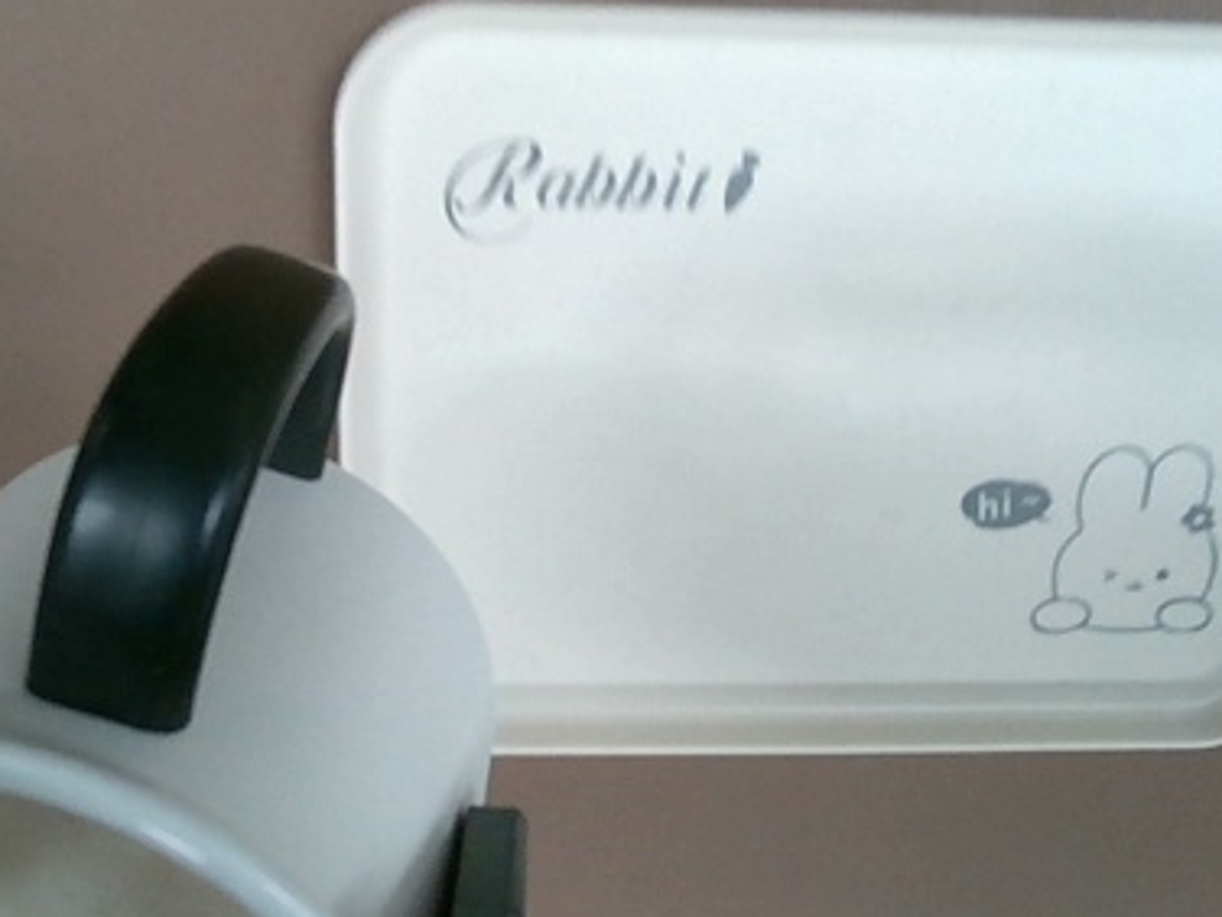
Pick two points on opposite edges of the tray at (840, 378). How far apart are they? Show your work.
True size ~ 22.5 cm
Opposite edges: (867, 748), (891, 16)
Size in pixels = sqrt((891 - 867)**2 + (748 - 16)**2) = 732 px
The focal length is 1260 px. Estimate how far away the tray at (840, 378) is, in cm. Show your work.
Distance = focal length * true size / size in pixels = 1260 * 22.5 / 732 = 38.7 cm
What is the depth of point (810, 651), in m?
0.400
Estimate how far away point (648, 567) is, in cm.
38.8
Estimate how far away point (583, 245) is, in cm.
35.6
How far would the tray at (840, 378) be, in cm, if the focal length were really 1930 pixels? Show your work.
Distance = focal length * true size / size in pixels = 1930 * 22.5 / 732 = 59.3 cm
